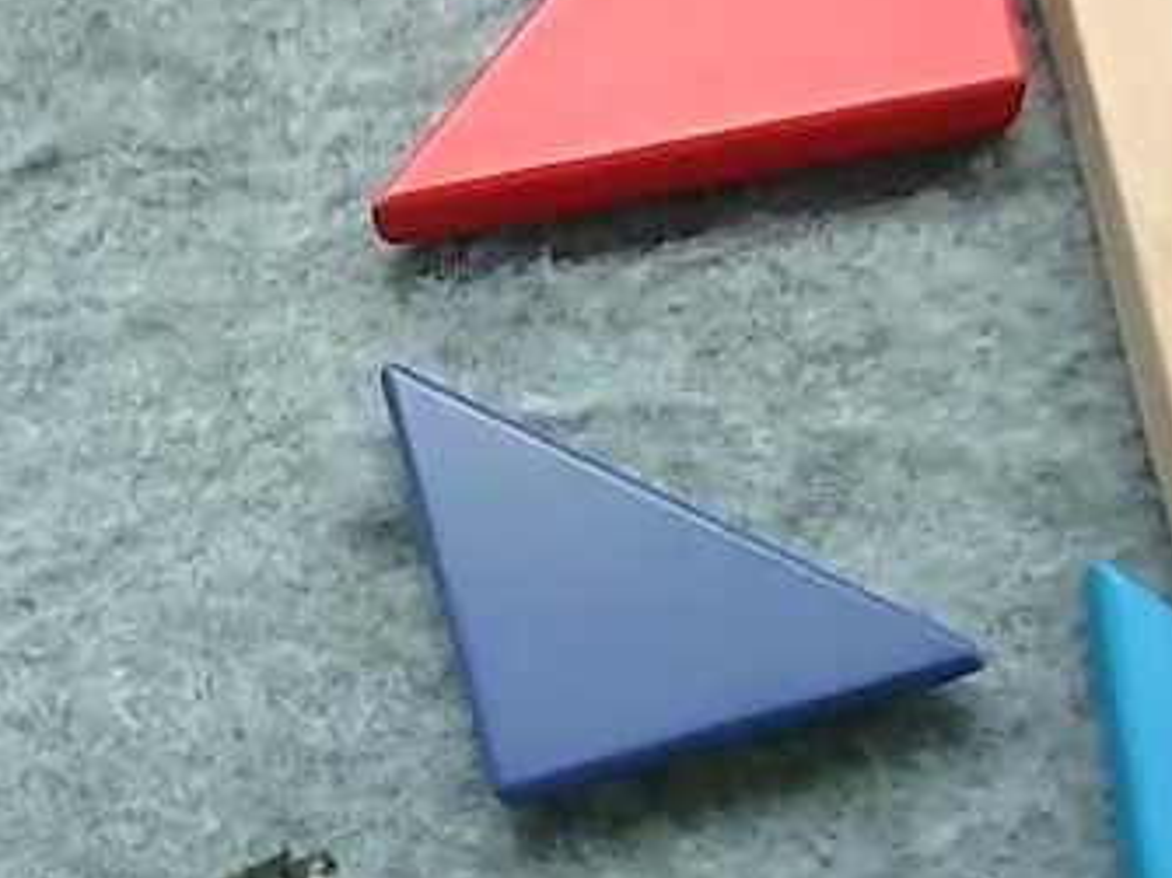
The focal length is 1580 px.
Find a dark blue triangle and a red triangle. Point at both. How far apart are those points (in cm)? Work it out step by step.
Dark blue triangle: pixel (624, 627), depth ≈ 15.0 cm
Red triangle: pixel (788, 5), depth ≈ 16.6 cm
Gap across the image ≈ 6.8 cm
Depth gap = 16.6 - 15.0 = 1.6 cm
Straight-line distance = √(gap across the image² + depth gap²) = √(6.8² + 1.6²) = 7.0 cm
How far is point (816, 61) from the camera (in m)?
0.163
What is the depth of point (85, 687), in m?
0.170
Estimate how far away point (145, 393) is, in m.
0.179
